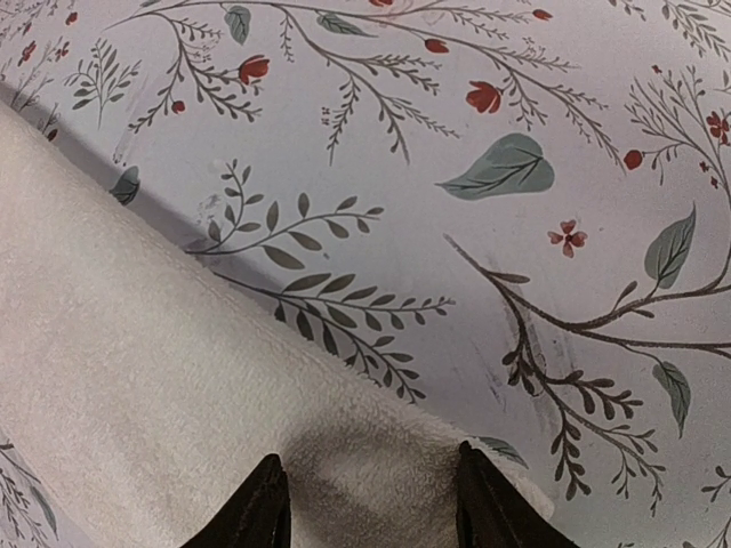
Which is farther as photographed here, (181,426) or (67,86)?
(67,86)

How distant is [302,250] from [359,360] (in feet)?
0.112

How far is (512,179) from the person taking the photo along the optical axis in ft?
0.342

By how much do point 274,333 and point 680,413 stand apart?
5.02 inches

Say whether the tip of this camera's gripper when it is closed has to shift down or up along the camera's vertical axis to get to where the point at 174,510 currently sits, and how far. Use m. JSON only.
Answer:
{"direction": "down", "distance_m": 0.021}

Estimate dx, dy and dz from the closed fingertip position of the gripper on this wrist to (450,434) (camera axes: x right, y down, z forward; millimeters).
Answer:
(21, -9, 3)

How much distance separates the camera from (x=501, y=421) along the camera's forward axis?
0.318 feet

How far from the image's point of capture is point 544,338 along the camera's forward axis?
0.098 meters

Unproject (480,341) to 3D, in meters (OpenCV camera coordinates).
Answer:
(0.030, 0.019, 0.100)

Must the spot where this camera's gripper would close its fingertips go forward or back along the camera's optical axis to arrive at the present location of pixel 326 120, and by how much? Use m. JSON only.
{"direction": "forward", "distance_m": 0.019}

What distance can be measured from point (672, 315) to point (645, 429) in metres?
0.036

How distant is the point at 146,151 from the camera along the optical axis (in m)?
0.119

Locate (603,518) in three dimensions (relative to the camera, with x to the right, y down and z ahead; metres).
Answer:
(0.073, 0.077, 0.089)

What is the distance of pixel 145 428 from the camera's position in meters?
0.098

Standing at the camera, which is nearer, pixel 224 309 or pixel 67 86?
pixel 224 309

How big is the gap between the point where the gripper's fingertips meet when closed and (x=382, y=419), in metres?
0.015

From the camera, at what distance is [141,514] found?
0.093 meters

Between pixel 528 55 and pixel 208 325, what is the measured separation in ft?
0.429

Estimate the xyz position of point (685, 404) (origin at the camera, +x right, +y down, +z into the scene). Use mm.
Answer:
(101, 42, 90)

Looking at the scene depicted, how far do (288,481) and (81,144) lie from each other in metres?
0.148

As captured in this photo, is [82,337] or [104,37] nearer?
[82,337]

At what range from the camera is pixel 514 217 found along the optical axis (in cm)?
10.3

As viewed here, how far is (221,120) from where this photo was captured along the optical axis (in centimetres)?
11.7

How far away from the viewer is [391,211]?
0.107 m

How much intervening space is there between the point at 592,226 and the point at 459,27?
78 millimetres
